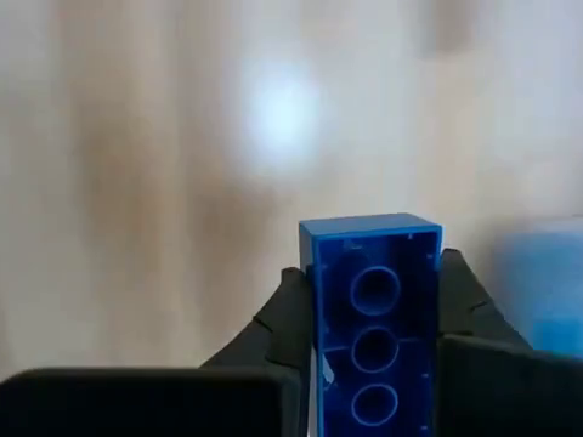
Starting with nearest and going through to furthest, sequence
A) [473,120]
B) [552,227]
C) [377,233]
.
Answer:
[377,233]
[473,120]
[552,227]

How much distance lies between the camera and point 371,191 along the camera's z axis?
8.16 inches

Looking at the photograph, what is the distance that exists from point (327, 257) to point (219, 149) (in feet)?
0.374

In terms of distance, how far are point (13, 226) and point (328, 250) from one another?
0.157 m

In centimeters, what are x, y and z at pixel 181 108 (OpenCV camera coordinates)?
(-5.0, -5.0, 17.9)

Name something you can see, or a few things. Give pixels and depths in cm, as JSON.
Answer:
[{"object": "blue block", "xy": [372, 318], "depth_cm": 9.1}]

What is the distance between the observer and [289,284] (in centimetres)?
9.1

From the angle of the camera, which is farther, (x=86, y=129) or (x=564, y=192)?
(x=564, y=192)

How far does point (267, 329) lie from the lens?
7.1 cm

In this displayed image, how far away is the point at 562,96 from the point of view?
0.728 feet

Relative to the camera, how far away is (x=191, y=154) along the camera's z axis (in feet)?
0.603

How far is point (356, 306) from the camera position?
0.089 meters

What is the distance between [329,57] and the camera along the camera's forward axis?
19.0 cm

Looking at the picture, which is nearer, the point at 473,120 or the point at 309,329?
the point at 309,329

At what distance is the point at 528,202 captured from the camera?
0.756ft

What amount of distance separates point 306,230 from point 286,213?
4.17 inches

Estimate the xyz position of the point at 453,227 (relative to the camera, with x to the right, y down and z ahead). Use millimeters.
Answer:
(91, 5, 223)
